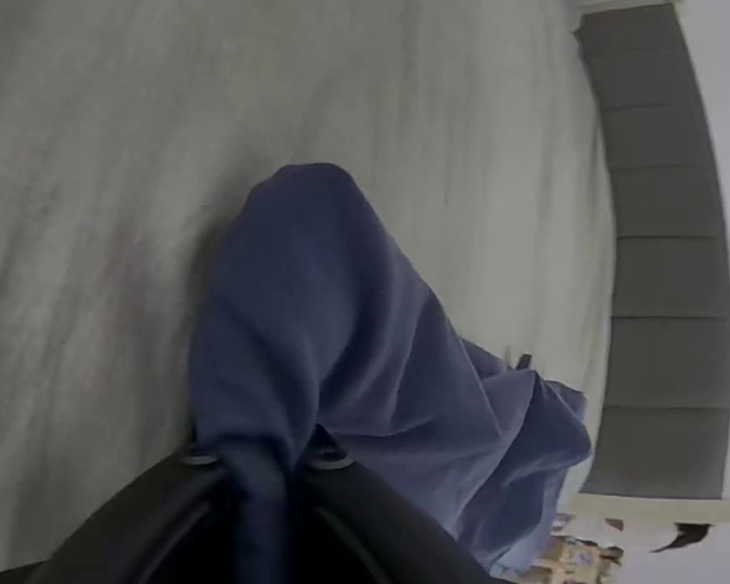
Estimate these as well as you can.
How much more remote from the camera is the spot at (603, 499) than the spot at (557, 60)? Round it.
About 8 inches.
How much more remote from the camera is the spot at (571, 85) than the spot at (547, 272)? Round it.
About 10 inches.
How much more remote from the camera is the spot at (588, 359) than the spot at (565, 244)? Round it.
About 7 inches.
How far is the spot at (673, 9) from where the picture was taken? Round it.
About 38 inches.
